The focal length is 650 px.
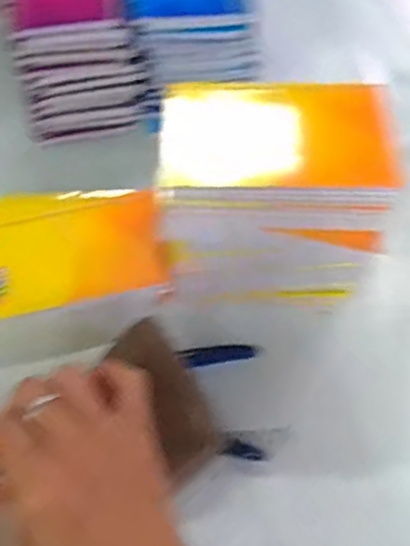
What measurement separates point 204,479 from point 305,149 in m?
0.207

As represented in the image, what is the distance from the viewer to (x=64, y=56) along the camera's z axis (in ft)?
1.592

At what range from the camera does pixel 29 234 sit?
1.566 ft

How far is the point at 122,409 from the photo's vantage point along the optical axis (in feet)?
1.127

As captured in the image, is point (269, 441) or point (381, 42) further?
point (381, 42)

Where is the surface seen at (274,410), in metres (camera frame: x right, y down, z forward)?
(0.044, 0.085, 0.446)

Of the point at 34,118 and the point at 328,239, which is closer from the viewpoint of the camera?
the point at 328,239

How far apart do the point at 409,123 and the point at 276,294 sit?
20.3 centimetres

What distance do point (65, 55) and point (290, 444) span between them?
0.322 meters

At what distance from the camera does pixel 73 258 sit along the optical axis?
1.542 ft

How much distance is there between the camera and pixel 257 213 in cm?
38.1

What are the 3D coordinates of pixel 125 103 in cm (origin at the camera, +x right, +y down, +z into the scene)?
(-6.8, -14.5, 53.5)

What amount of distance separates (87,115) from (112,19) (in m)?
0.094

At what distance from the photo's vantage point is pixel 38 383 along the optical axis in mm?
344

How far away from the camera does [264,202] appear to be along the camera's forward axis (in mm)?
373

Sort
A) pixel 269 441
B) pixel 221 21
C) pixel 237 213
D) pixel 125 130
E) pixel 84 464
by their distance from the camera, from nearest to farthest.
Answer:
pixel 84 464 < pixel 237 213 < pixel 269 441 < pixel 221 21 < pixel 125 130

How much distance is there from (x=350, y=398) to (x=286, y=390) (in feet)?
0.133

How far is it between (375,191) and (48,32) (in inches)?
10.94

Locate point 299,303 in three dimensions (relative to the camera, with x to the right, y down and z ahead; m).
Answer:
(0.066, 0.019, 0.475)

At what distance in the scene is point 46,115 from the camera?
52.9 cm

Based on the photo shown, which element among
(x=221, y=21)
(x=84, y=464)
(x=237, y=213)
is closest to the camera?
(x=84, y=464)

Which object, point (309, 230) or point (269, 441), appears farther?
point (269, 441)

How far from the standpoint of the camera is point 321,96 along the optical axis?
392 mm
